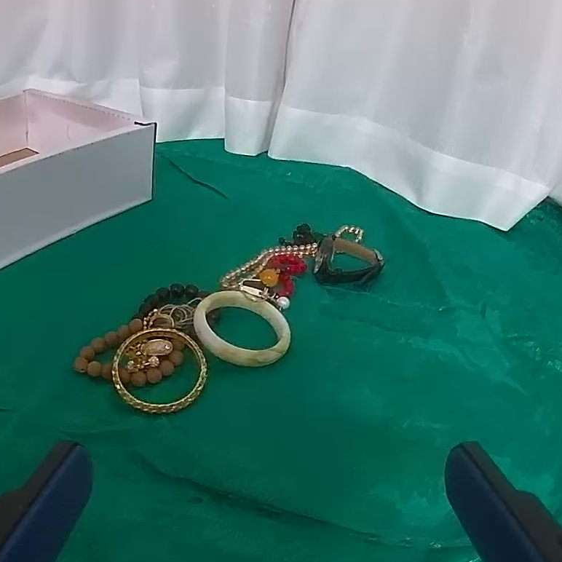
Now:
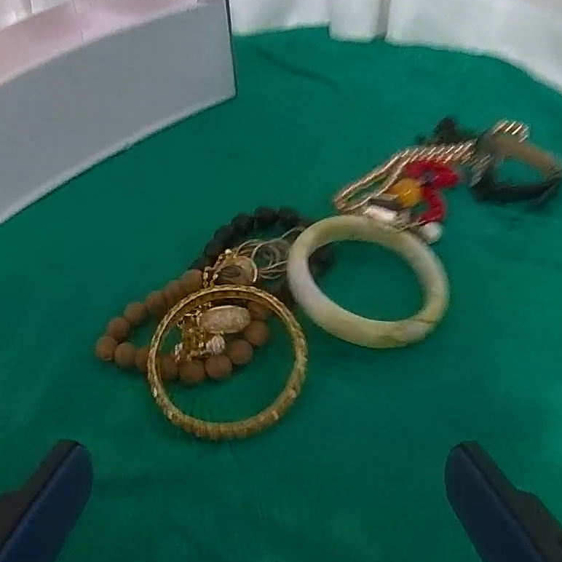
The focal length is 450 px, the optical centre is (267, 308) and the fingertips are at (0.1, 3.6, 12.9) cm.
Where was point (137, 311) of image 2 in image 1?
[100, 343]
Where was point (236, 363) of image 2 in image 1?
[164, 374]
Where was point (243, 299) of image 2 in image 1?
[168, 336]
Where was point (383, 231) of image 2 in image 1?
[252, 301]
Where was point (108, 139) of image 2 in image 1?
[59, 226]
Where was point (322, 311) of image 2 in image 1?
[215, 344]
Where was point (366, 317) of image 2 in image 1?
[242, 348]
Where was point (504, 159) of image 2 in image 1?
[338, 254]
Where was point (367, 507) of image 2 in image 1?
[248, 446]
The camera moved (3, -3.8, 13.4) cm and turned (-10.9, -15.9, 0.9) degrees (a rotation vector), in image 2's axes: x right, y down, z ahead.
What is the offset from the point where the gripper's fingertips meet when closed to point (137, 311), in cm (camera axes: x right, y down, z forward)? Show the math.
Match in image 1: (100, 343)
Lens distortion: too large to triangulate
Estimated depth ≈ 21.2 cm
Right of the camera ≈ -6.3 cm
Down from the camera ≈ 0.2 cm
Offset = (right, down, depth) - fingertips = (-6.3, 0.2, 21.2) - (0.1, 3.6, 12.9) = (-6.4, -3.4, 8.3) cm
If I closed now, would that point be between the fingertips? no
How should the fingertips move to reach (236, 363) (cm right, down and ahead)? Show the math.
Match in image 1: (164, 374)
Lens distortion: small
Corrected for the turn = (164, 374) rotated by (10.9, 15.9, -0.9) degrees = (292, 287)
Disparity in y = 287 - 363 = -76 px
Pixels from centre = 287 - 308 = -21 px
Depth = (focal length * move down - pixels from centre * move ahead) / disparity = (450 * (-3.8) - (-21) * 13.4) / (-76) = (-1710 - (-281.4)) / (-76) = -1428.6 / (-76) = 18.8 cm
Right of the camera = (x - centre x) * depth / focal length = (236 - 267) * 18.8 / 450 = -1.3 cm
Down from the camera = (y - centre y) * depth / focal length = (363 - 308) * 18.8 / 450 = 2.3 cm
Offset = (right, down, depth) - fingertips = (-1.3, 2.3, 18.8) - (0.1, 3.6, 12.9) = (-1.4, -1.3, 5.9) cm
If I closed now, would that point be between the fingertips? no
